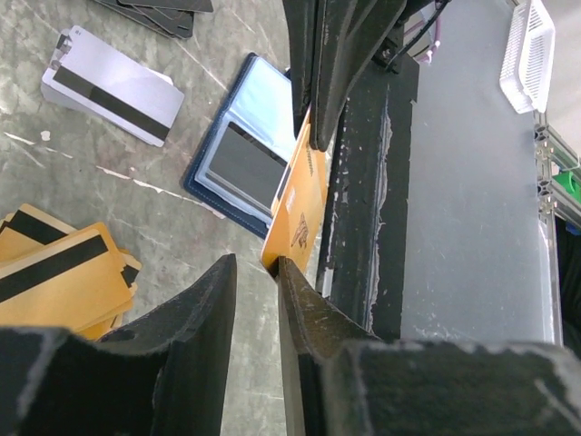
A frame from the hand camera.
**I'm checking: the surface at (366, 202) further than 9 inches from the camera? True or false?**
true

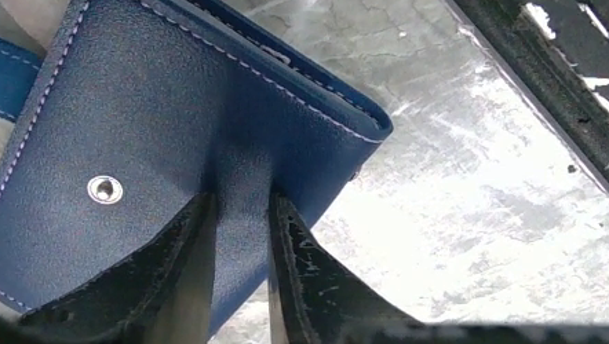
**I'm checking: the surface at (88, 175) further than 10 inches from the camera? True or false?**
false

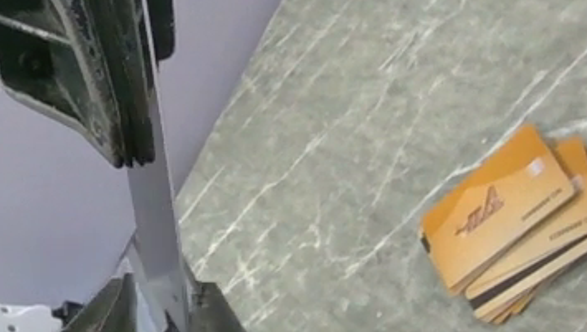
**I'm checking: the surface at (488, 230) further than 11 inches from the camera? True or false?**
true

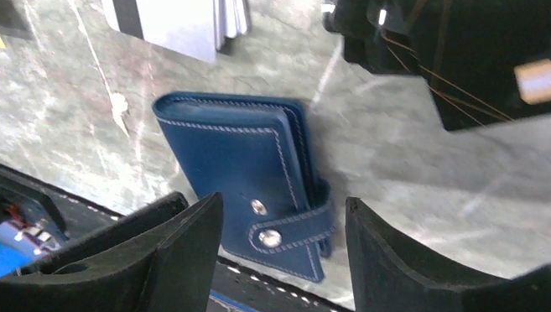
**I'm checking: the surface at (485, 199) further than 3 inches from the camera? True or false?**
true

